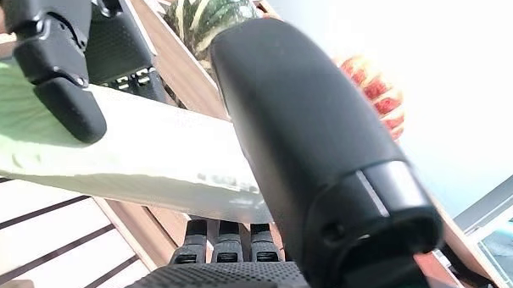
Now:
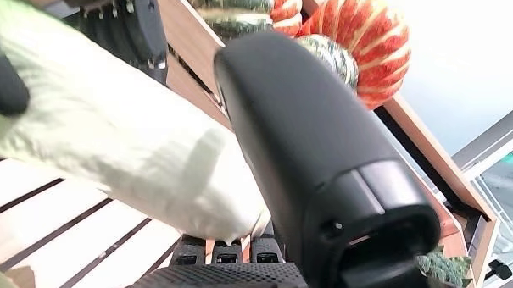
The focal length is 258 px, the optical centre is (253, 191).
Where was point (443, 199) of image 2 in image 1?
[448, 264]
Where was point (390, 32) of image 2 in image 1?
[385, 94]
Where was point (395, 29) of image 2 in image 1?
[390, 92]
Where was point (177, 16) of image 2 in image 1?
[181, 63]
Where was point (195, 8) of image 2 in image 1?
[198, 58]
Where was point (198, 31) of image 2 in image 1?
[198, 77]
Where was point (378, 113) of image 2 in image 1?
hidden
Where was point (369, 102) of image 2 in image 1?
hidden
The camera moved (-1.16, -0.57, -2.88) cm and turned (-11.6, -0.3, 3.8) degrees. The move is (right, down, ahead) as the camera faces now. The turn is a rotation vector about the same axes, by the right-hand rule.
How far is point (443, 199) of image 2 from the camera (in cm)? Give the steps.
Match in image 1: (448, 264)
Lens distortion: small
Corrected for the turn = (448, 264) rotated by (11.6, 0.3, -3.8) degrees = (447, 198)
Disparity in x = 447 - 443 = 4 px, too small to triangulate
Estimated depth: about 78.8 cm
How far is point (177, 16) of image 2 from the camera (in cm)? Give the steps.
Match in image 1: (181, 63)
Lens distortion: small
Corrected for the turn = (181, 63) rotated by (11.6, 0.3, -3.8) degrees = (162, -4)
Disparity in y = -4 - 16 = -20 px
Pixels from centre = -4 - 191 = -195 px
Depth = (focal length * move down - pixels from centre * move ahead) / disparity = (258 * (-0.57) - (-195) * (-2.88)) / (-20) = (-147.06 - 561.6) / (-20) = -708.66 / (-20) = 35.4 cm
